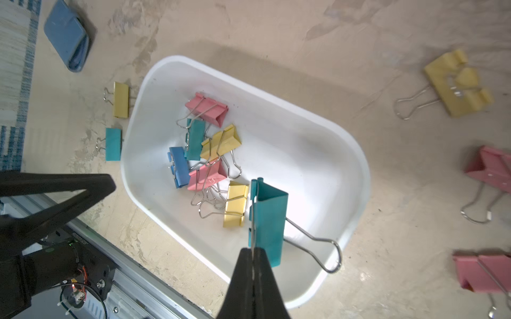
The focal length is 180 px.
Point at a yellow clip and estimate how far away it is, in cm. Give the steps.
Location: (238, 189)
Endpoints: (232, 226), (238, 183)
Size in pixels = √((238 − 232)² + (226 − 183)²) = 43 px
Physical size ≈ 5.2 cm
Depth = focal length × physical size / size in pixels = 180 × 5.2 / 43 = 21.8 cm
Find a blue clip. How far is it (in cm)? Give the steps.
Location: (176, 154)
Endpoints: (174, 147), (183, 185)
Size in pixels = √((183 − 174)² + (185 − 147)²) = 39 px
Physical size ≈ 5.2 cm
Depth = focal length × physical size / size in pixels = 180 × 5.2 / 39 = 24.0 cm
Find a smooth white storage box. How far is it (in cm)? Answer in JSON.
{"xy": [297, 150], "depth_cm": 21.1}
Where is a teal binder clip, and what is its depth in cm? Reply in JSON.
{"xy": [197, 125], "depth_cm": 23.9}
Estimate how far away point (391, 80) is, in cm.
18.0
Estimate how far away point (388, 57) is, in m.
0.180
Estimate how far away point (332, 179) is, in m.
0.199
